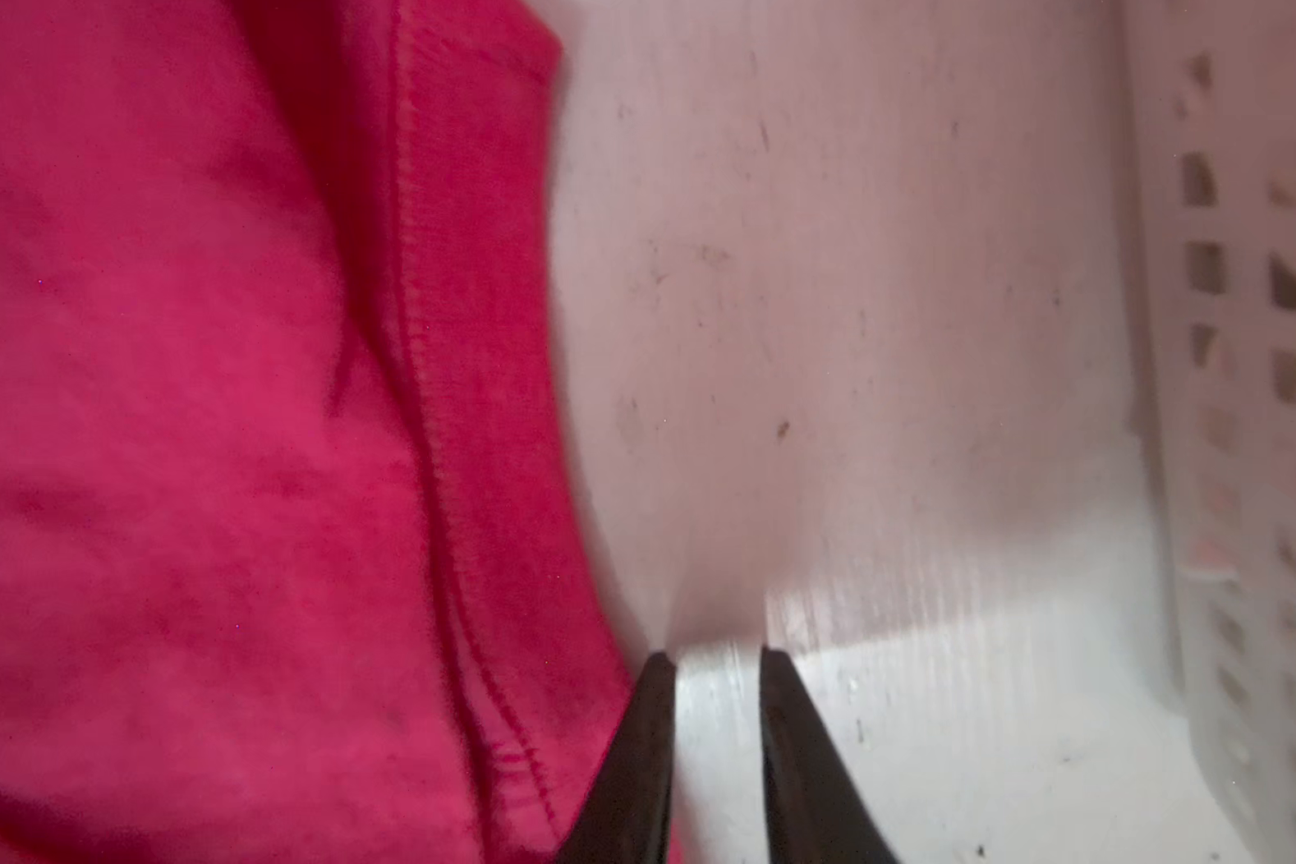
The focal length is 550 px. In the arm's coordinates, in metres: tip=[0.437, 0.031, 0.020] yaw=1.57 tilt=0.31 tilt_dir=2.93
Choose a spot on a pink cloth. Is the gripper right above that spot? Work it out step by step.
Pink cloth: pixel (284, 650)
Spot straight below the gripper: (708, 657)
Error right in the image ≈ -0.066 m
Error up in the image ≈ 0.012 m
Image right, in the arm's axes = (cos(yaw), sin(yaw)) = (cos(1.57), sin(1.57)) = (0.001, 1.000)
Image up, in the arm's axes = (-sin(yaw), cos(yaw)) = (-1.000, 0.001)
Move = error right × image right + error up × image up = -0.066 × (0.001, 1.000) + 0.012 × (-1.000, 0.001) = (-0.012, -0.066) m
Target = tip + move = (0.437, 0.031) + (-0.012, -0.066) = (0.425, -0.035) m
Distance to move = √((-0.012)² + (-0.066)²) = 0.067 m
Lined up (within 0.02 m)? 0.067 ≥ 0.02, so no
